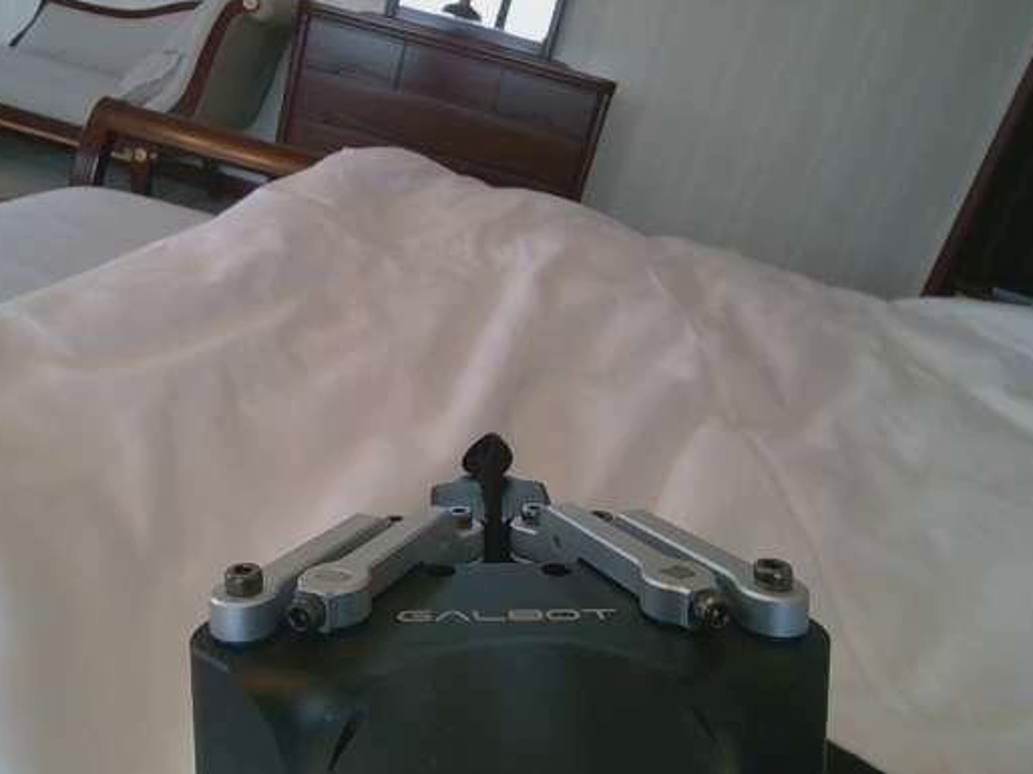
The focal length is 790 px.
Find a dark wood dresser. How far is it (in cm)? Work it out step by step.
Position in the image: (505, 117)
Edge pixels: (289, 74), (597, 135)
Size in the image = √((597 − 289)² + (135 − 74)²) = 314 px
True size ≈ 114.0 cm
Depth = focal length × true size / size in the image = 790 × 114.0 / 314 = 286.8 cm
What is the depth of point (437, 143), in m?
2.91
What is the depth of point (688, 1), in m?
3.14
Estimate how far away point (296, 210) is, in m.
0.77
